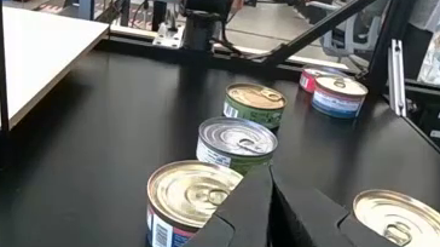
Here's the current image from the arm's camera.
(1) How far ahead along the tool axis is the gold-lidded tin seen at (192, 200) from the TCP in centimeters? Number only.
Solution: 14.9
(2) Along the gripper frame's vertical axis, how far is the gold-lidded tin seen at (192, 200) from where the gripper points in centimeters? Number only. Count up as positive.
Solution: -9.8
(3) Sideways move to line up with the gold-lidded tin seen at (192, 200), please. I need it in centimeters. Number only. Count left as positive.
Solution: 4.3
